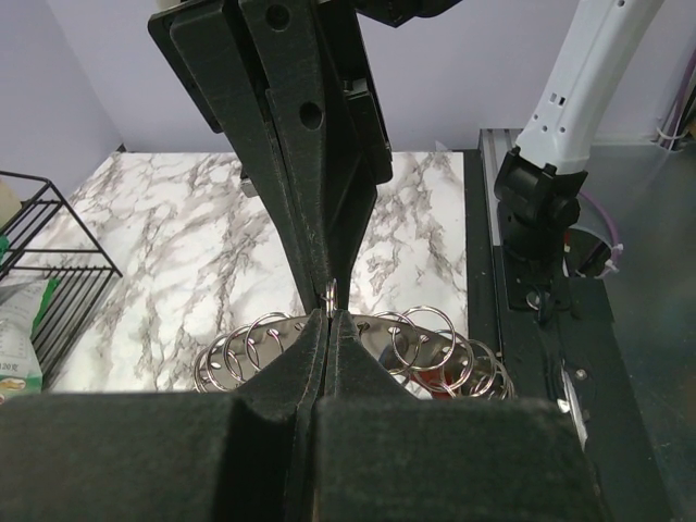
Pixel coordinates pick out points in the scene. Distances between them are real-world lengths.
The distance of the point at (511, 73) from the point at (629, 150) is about 233 mm.
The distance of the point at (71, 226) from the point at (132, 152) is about 279 mm.
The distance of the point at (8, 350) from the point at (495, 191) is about 565 mm.
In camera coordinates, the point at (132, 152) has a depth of 928 mm.
